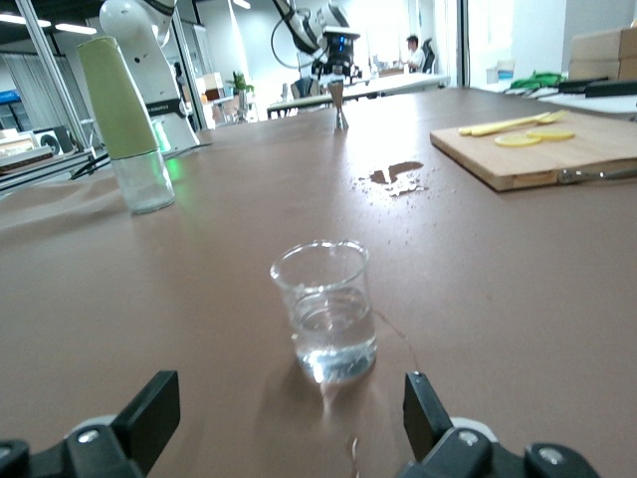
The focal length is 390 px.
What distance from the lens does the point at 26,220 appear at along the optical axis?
62.4cm

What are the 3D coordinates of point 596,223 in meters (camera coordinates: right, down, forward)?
(0.221, -0.014, 0.306)

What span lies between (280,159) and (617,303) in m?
0.643

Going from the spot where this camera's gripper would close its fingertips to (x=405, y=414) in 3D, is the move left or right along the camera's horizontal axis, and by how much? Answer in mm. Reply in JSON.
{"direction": "right", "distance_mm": 43}

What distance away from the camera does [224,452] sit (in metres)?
0.165

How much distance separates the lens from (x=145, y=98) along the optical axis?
1.046 m

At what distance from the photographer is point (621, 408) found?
0.154 metres

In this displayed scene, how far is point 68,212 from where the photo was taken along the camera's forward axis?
626 mm

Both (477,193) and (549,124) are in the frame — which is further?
(549,124)

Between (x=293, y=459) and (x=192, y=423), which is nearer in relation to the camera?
(x=293, y=459)

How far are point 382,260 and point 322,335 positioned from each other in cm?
12.9

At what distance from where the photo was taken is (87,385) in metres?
0.221

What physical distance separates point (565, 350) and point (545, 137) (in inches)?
16.25

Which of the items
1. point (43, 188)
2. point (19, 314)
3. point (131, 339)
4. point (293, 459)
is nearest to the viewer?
point (293, 459)

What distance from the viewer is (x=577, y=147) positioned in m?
0.452

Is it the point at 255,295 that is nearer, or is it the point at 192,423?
the point at 192,423

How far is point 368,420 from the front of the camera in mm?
168

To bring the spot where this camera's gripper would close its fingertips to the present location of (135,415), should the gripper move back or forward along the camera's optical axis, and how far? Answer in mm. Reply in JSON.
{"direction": "back", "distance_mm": 49}

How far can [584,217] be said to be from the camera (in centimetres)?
31.9

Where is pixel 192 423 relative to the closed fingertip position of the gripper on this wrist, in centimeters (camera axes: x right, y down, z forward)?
(-5.0, 2.7, 1.8)

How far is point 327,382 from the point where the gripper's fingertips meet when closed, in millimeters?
34

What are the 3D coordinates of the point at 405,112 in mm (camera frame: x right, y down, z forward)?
(254, -388, 1159)

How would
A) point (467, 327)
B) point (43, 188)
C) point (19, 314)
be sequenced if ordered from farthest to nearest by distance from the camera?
point (43, 188) > point (19, 314) > point (467, 327)

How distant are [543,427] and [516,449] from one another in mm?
17

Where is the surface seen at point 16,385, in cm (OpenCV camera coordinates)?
(-18.5, 8.8, 23.2)

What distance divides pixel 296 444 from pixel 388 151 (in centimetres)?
58.5

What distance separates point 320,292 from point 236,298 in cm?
11.7
